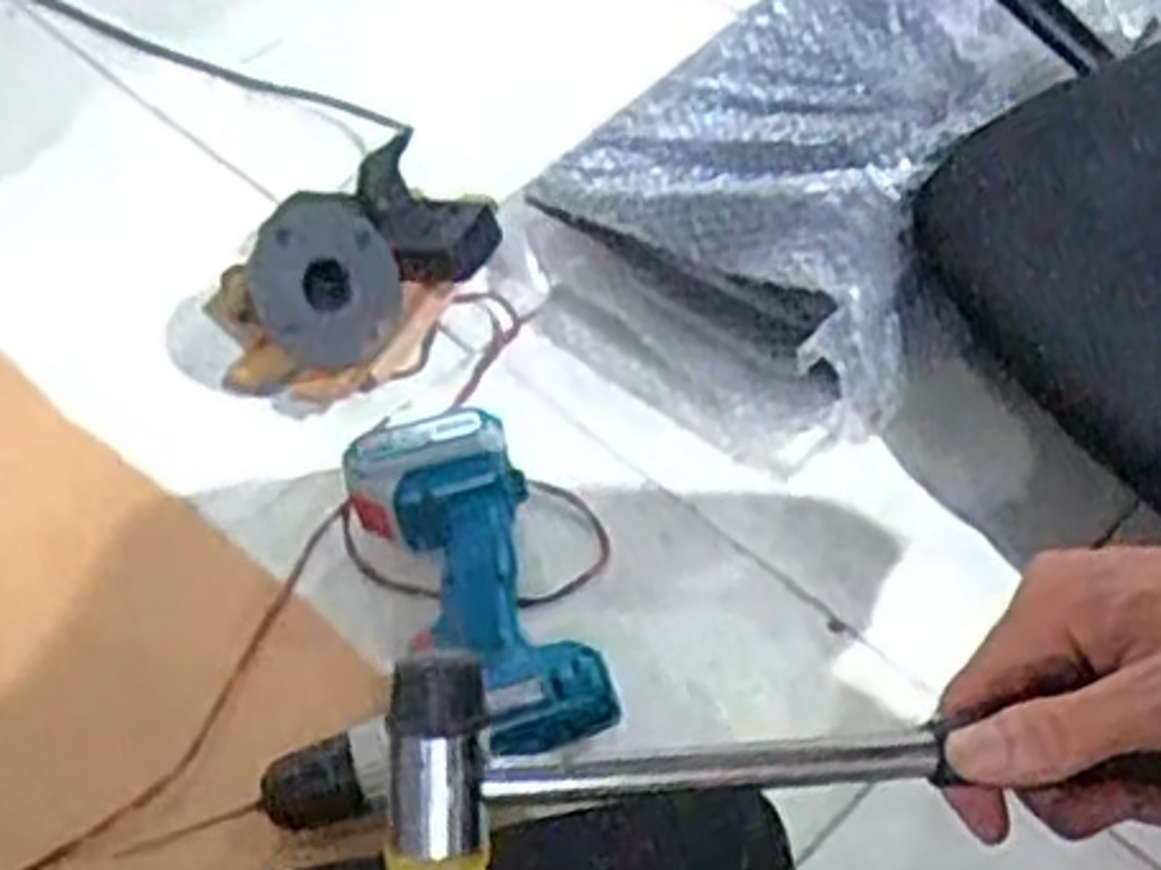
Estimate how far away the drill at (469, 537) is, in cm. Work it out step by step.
Edges: (260, 804), (614, 683)
True size ≈ 20.8 cm
Size in pixels = √((614 - 260)² + (804 - 683)²) = 374 px
Focal length ≈ 1480 px
Distance = focal length × true size / size in pixels = 1480 × 20.8 / 374 = 82.3 cm
